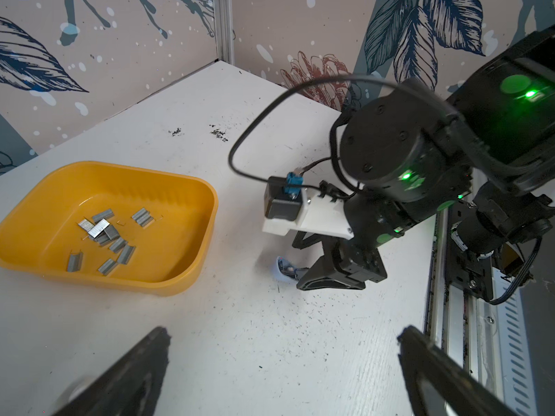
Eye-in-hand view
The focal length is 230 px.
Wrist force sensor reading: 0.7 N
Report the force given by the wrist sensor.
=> The wrist force sensor reads 0.7 N.
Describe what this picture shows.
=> Black robot arms with green lights stand at a white table that holds a yellow bin with small grey metallic pieces in it, in front of a wall with a leaf pattern.
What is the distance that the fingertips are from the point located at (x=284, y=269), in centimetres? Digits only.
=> 22.9
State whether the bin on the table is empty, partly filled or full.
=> Partly filled
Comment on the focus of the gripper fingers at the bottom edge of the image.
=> Blurry and out of focus
